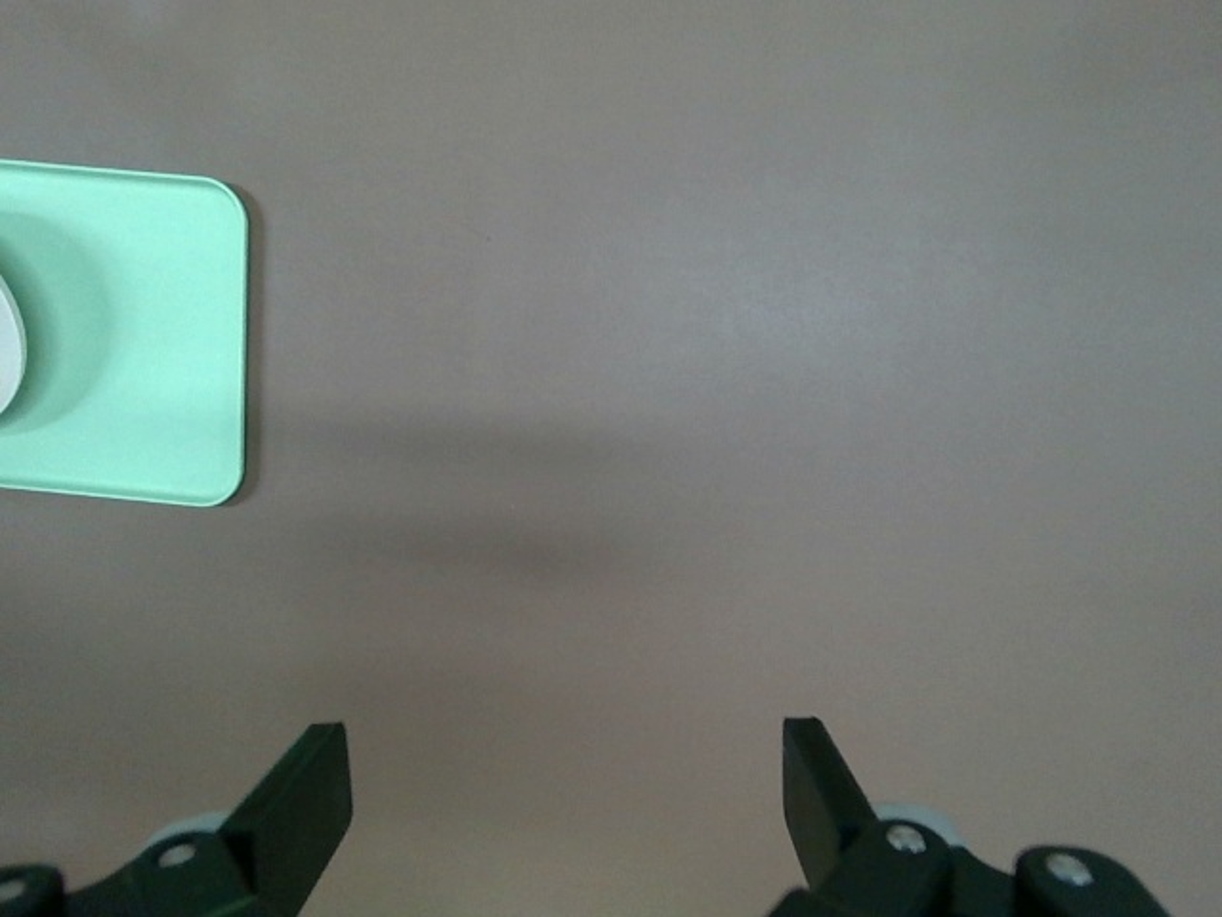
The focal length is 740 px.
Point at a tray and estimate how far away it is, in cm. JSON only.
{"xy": [121, 262], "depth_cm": 59.4}
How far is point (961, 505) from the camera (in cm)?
58.7
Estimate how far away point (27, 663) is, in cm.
65.3
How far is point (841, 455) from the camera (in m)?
0.587
